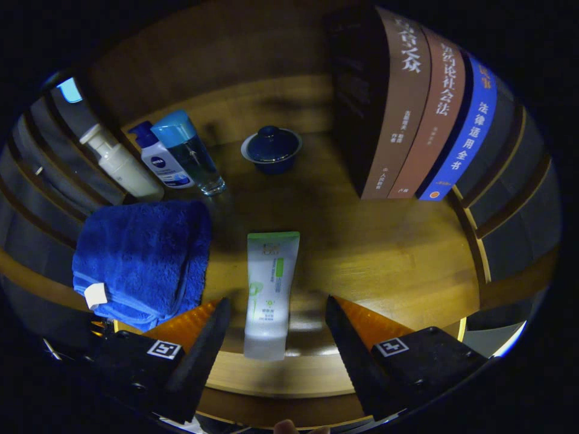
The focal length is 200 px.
Find the towel and give the pixel. (x=144, y=258)
Any wooden counter in view? (Y/N) Y
Where in the image do you see a tube, and how far from the camera (in m)? (x=270, y=289), 0.178 m
